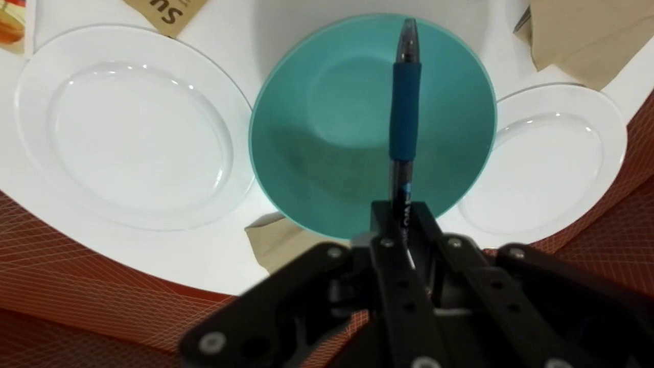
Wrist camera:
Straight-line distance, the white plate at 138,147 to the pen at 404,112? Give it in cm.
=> 24.5
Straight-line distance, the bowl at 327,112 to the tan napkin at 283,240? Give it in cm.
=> 14.6
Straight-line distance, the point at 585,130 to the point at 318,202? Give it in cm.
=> 25.3
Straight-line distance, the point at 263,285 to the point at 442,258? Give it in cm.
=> 5.7
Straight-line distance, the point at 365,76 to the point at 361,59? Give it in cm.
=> 1.4
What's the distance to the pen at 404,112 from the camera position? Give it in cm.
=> 14.2
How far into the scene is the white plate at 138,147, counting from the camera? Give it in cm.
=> 30.4
